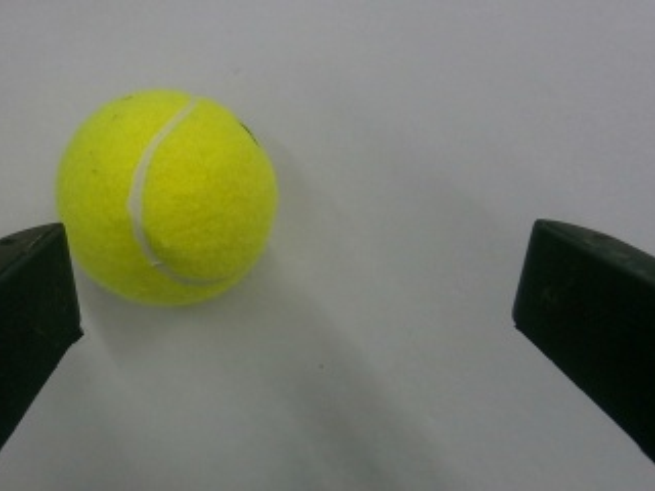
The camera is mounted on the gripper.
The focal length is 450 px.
the yellow tennis ball at (166, 181) physical width = 6.1cm
the yellow tennis ball at (166, 181) depth from viewpoint = 11.1cm
